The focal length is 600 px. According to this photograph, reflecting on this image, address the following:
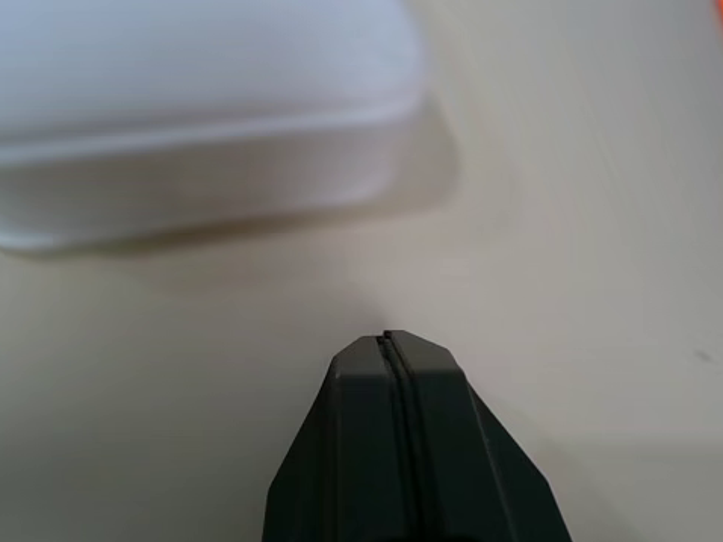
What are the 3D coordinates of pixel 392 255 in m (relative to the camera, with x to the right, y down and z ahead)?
(0.006, -0.003, 0.113)

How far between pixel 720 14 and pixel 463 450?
19.0cm

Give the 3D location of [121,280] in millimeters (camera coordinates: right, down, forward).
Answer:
(-41, 2, 98)

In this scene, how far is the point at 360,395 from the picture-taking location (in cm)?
7.0

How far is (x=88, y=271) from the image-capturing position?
9.8 centimetres

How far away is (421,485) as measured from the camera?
0.202ft

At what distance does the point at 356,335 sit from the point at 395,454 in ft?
0.131

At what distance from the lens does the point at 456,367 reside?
0.076 meters

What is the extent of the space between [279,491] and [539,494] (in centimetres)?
2.8

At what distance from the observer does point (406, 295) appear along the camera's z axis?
0.358 feet

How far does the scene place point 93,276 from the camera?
0.098 m

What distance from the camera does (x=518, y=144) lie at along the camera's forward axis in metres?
0.134

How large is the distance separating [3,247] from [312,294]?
0.053 meters

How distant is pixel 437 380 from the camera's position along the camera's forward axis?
7.2cm

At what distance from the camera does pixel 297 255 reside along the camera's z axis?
0.354 feet

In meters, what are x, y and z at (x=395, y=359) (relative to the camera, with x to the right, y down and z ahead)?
(0.004, 0.012, 0.080)
